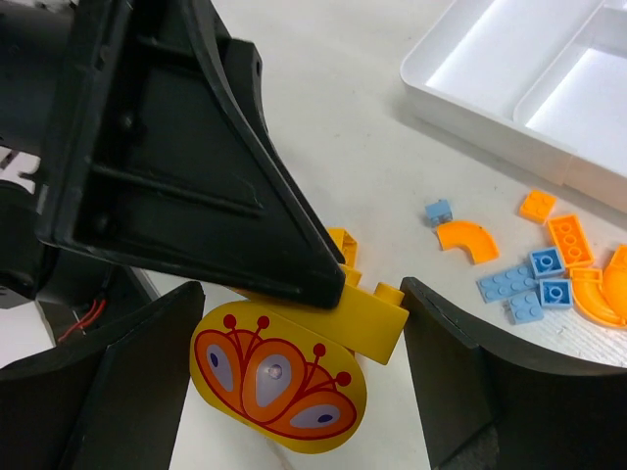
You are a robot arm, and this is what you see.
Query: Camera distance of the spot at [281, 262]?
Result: about 4.6 in
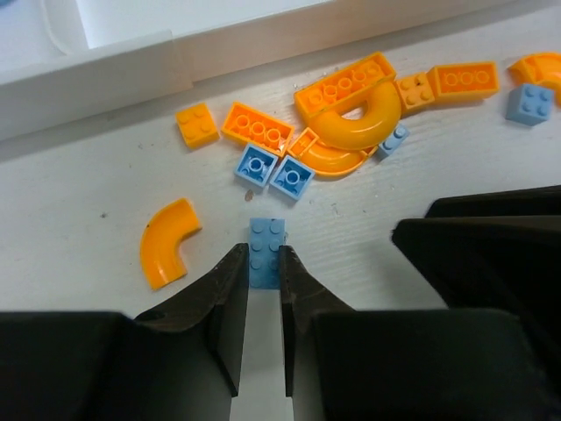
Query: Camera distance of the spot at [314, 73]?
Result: about 6.9 in
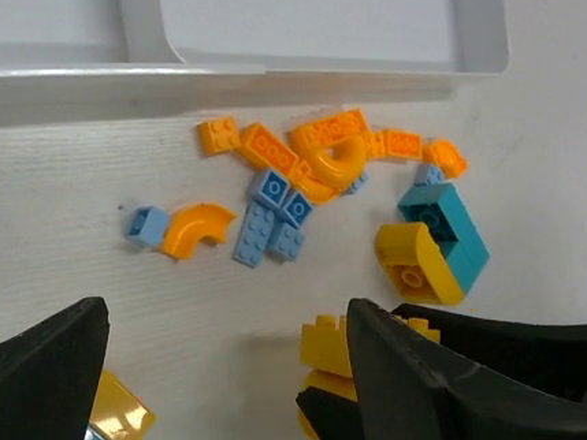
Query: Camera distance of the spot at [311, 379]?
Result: about 9.5 in
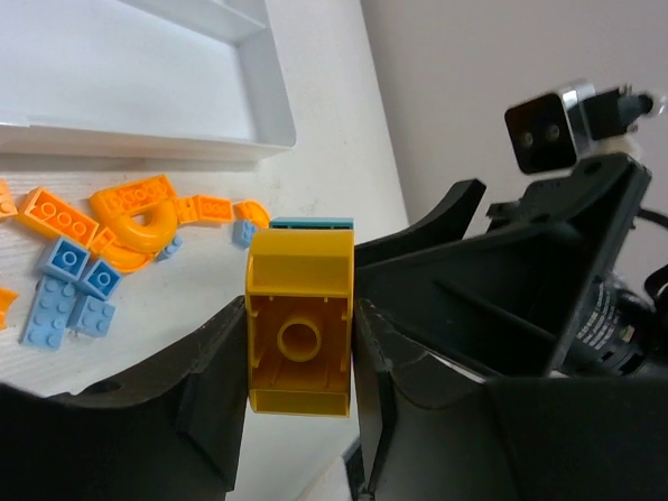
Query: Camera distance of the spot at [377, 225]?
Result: about 22.8 in
